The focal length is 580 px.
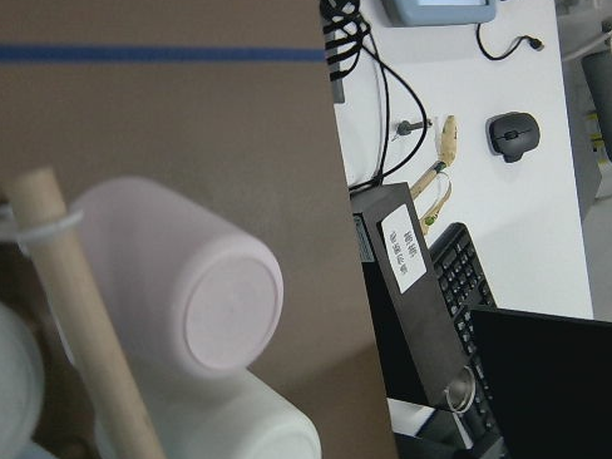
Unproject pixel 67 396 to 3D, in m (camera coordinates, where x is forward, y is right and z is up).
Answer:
(0.323, -0.135, -0.095)

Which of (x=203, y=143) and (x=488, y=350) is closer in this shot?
(x=203, y=143)

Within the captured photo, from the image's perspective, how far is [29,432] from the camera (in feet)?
0.56

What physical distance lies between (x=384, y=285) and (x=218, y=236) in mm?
384

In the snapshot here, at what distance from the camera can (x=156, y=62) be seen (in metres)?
0.38

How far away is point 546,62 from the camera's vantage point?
98.2 centimetres

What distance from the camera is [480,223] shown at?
32.56 inches

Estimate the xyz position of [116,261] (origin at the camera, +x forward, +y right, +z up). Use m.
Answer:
(0.222, -0.073, -0.012)

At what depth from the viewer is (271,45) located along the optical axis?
0.44 meters

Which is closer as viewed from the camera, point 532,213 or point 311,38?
point 311,38

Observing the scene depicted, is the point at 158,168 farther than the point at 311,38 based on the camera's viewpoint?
No

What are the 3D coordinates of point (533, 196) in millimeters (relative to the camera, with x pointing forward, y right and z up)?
(937, 364, 53)

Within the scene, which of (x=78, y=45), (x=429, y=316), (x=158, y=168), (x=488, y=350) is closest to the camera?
(x=78, y=45)

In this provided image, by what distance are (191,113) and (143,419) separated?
0.26 metres

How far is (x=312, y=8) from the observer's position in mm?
473

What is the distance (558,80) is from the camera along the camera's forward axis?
1.01 meters

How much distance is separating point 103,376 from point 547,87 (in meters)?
0.98

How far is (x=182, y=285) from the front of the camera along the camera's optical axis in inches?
7.92

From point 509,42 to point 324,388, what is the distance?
67.3 cm

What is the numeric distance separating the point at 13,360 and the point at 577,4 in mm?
2371

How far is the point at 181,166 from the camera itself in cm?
38.8

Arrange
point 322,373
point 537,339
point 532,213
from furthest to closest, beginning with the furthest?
1. point 532,213
2. point 537,339
3. point 322,373

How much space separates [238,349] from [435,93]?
2.037 feet
